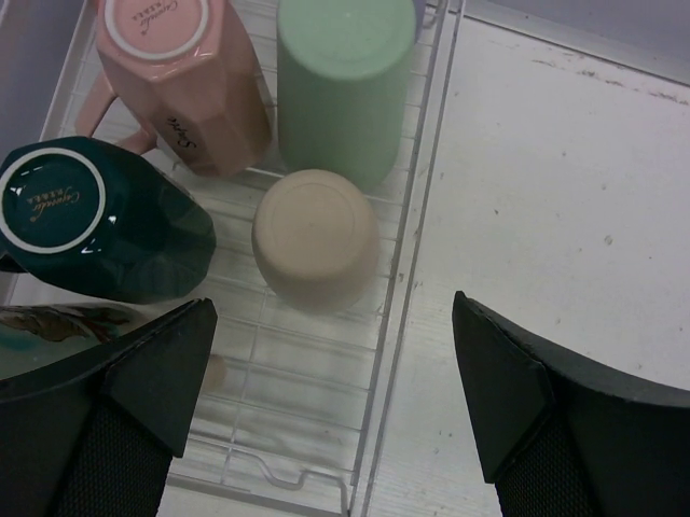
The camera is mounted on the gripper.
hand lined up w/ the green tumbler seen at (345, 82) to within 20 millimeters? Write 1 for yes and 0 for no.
0

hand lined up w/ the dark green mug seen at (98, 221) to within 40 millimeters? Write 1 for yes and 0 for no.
0

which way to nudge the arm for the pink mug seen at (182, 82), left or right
Left

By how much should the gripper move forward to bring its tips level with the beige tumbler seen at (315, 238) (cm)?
5.1 centimeters

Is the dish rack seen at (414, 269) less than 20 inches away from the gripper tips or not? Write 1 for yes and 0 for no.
1

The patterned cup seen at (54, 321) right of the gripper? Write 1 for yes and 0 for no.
0

